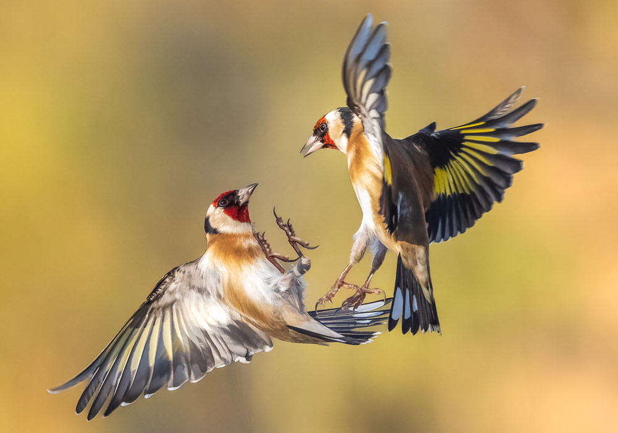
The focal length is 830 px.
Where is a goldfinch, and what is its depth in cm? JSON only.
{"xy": [215, 315], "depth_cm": 35.8}
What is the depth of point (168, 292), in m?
0.347
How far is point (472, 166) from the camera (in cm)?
37.0
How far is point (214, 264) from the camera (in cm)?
34.4
